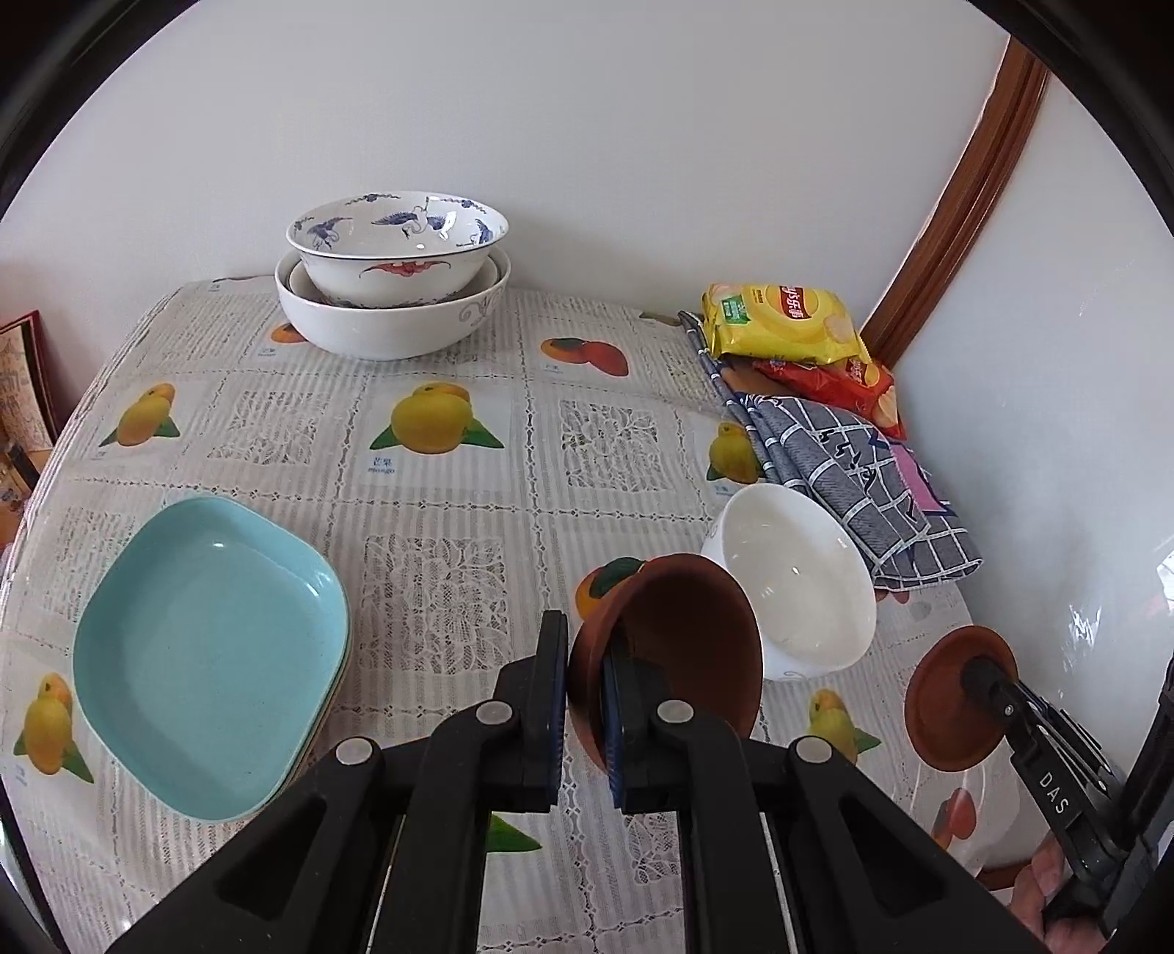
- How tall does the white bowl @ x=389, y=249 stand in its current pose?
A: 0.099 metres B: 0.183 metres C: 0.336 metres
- A
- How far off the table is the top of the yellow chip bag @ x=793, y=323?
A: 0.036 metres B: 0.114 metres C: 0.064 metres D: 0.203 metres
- B
